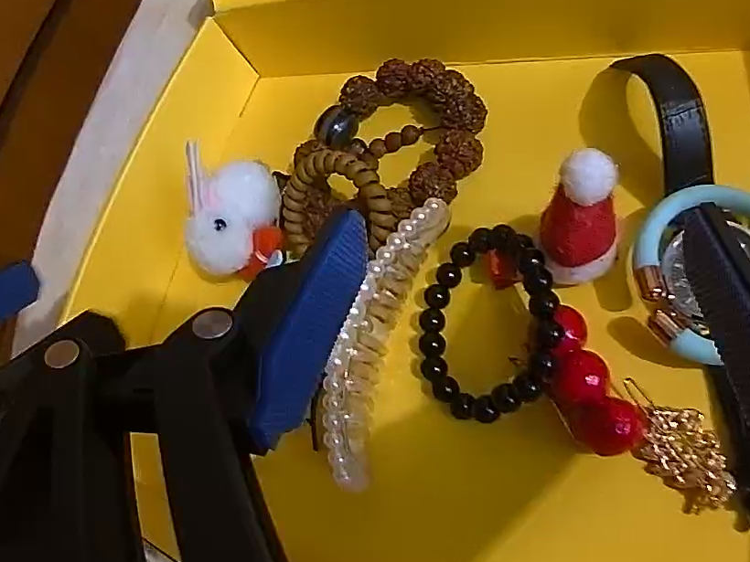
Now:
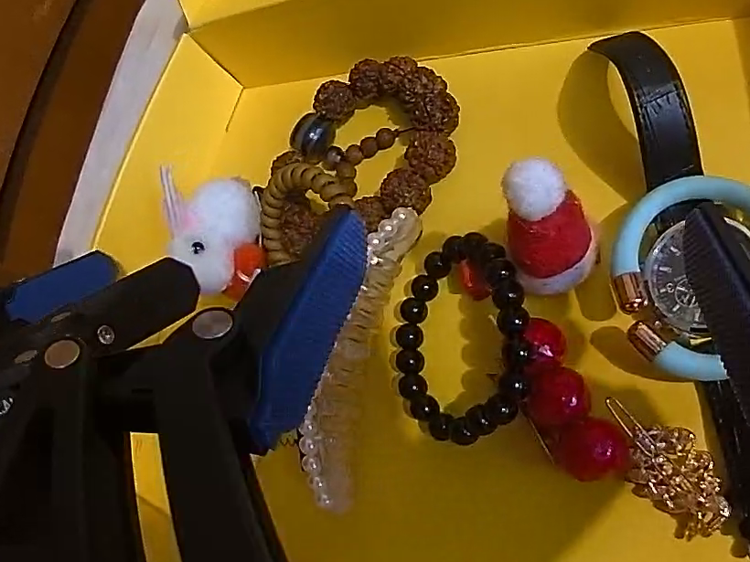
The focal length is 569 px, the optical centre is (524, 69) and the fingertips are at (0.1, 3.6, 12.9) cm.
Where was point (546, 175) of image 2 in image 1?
[602, 164]
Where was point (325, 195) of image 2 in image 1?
[359, 180]
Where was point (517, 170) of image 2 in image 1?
[576, 158]
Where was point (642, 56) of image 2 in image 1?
[667, 75]
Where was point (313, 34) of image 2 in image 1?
[339, 30]
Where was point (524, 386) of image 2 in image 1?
[552, 365]
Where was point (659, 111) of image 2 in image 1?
[682, 124]
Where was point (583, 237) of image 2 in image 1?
[610, 231]
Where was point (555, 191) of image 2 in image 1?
[607, 179]
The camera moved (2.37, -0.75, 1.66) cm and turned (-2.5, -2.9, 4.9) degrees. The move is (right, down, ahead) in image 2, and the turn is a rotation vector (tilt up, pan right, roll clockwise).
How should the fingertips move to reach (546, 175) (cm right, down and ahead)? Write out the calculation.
Same point in image 1: (602, 164)
Lens distortion: small
Corrected for the turn = (602, 164) rotated by (2.5, 2.9, -4.9) degrees = (638, 131)
Shift in x = 638 - 546 = 92 px
Pixels from centre = 638 - 524 = 114 px
Depth = (focal length * move right - pixels from centre * move ahead) / shift = (569 * 2.37 - 114 * 1.66) / 92 = (1348.53 - 189.24) / 92 = 1159.29 / 92 = 12.6 cm
Right of the camera = (x - centre x) * depth / focal length = (546 - 524) * 12.6 / 569 = 0.5 cm
Down from the camera = (y - centre y) * depth / focal length = (175 - 69) * 12.6 / 569 = 2.3 cm
Offset = (right, down, depth) - fingertips = (0.5, 2.3, 12.6) - (0.1, 3.6, 12.9) = (0.4, -1.3, -0.3) cm
Is that point where the fingertips would close? maybe
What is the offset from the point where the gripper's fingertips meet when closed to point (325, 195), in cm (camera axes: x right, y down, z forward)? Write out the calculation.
Same point in image 1: (359, 180)
Lens distortion: too large to triangulate
Estimated depth: about 19.5 cm
Right of the camera: about -7.3 cm
Down from the camera: about 4.6 cm
Offset = (right, down, depth) - fingertips = (-7.3, 4.6, 19.5) - (0.1, 3.6, 12.9) = (-7.4, 1.0, 6.6) cm
Is that point where the fingertips would close? no
